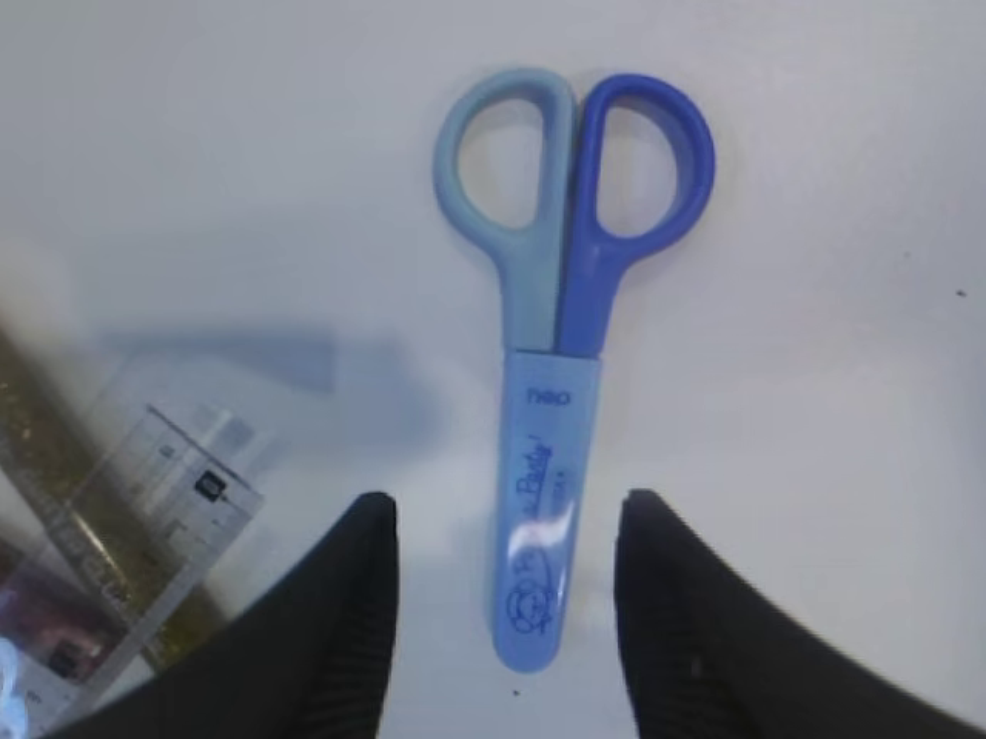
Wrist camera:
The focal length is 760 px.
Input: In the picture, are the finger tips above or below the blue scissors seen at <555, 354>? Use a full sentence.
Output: In the picture, the finger tips are below the blue scissors seen at <555, 354>.
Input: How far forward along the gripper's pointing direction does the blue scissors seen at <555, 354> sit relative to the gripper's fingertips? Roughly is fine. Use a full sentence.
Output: In the gripper's forward direction, the gap from the tips to the blue scissors seen at <555, 354> measures 4 cm.
